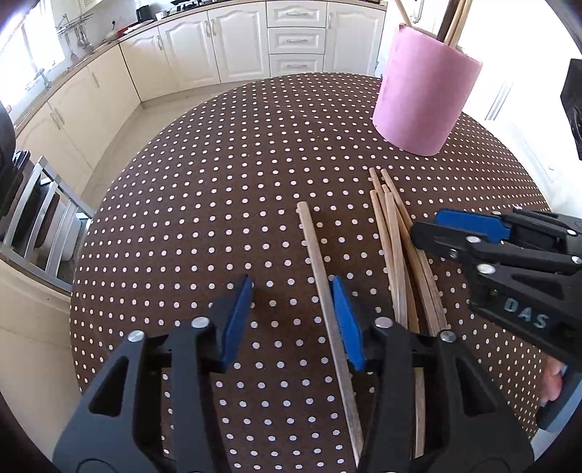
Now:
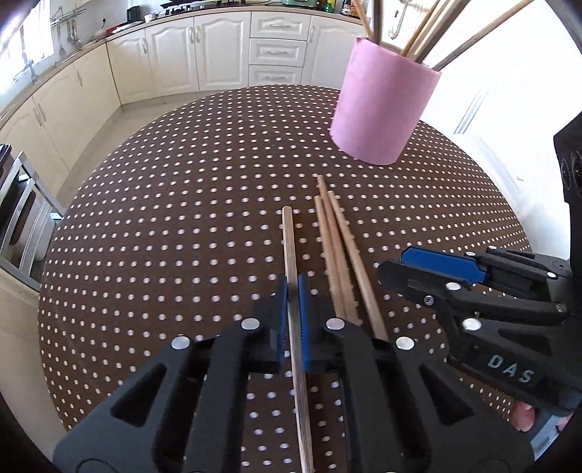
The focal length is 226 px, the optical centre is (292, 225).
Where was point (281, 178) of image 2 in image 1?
[331, 171]
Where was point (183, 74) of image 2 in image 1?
[202, 68]
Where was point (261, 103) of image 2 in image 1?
[297, 93]
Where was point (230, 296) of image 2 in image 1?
[288, 300]
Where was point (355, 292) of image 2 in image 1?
[412, 290]
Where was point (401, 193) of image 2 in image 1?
[448, 185]
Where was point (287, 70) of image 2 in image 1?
[308, 58]
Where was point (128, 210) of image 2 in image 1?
[166, 210]
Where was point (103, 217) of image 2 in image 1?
[137, 220]
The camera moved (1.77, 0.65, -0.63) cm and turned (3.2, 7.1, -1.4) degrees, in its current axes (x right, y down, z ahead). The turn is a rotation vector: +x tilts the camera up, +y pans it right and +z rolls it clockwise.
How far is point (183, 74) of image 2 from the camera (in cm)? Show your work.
Same point in image 1: (202, 68)
Lens distortion: too large to triangulate
Depth ≈ 127.7 cm
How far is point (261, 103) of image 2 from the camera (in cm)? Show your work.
Same point in image 1: (297, 93)
Lens distortion: too large to triangulate
Depth ≈ 23.6 cm
